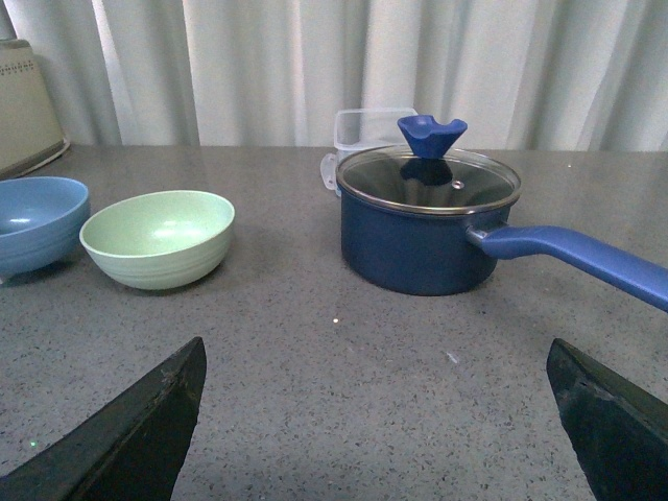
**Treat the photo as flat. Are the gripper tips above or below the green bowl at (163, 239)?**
The gripper tips appear below the green bowl at (163, 239) in the photo.

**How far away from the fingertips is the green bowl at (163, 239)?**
Estimated at 39.2 cm.

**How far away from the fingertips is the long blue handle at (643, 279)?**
Estimated at 21.3 cm.

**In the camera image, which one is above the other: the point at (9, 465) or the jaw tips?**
The jaw tips appear above the point at (9, 465) in the camera image.

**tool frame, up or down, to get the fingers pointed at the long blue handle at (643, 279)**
It's down in the gripper's frame.

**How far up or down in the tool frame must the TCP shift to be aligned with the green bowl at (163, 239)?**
Move the gripper 13.6 cm down.

